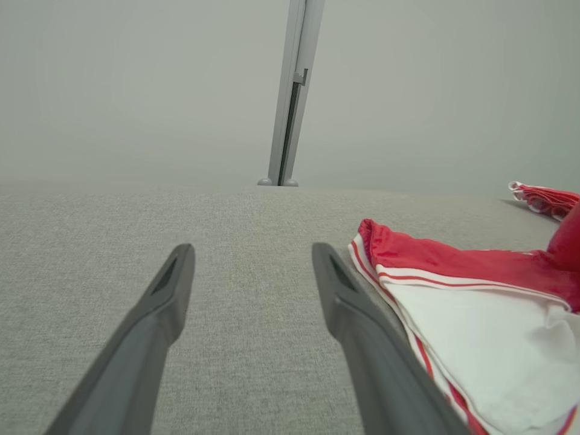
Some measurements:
(1) Straight-line distance, point (107, 113) to point (300, 25)?
A. 45.9 centimeters
B. 97.0 centimeters
Solution: A.
(2) Kindly provide the distance between point (245, 223) and point (66, 363).
A. 20.2 centimeters
B. 28.5 centimeters
Solution: A.
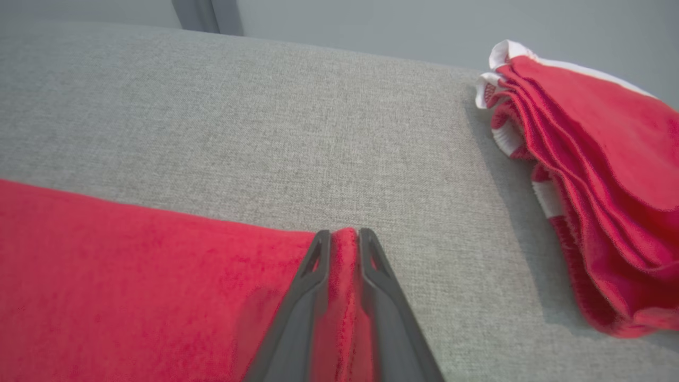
(3) Straight-line distance, point (231, 310) to point (194, 297)?
Solution: 1.4 centimeters.
(4) Kindly provide the distance between point (306, 54) and point (238, 348).
A. 8.4 centimeters
B. 17.8 centimeters
Solution: B.
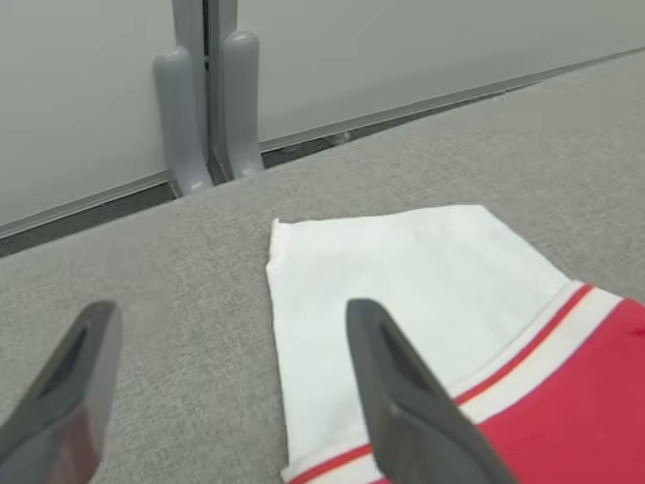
(5) Straight-line distance, point (47, 112) to point (130, 366)?
A. 69.5 centimeters
B. 39.6 centimeters
C. 122.1 centimeters
Solution: B.
(6) Kindly provide the distance between point (207, 314) and point (212, 470).
A. 6.6 centimeters
B. 0.7 centimeters
C. 3.1 centimeters
D. 1.5 centimeters
Solution: A.
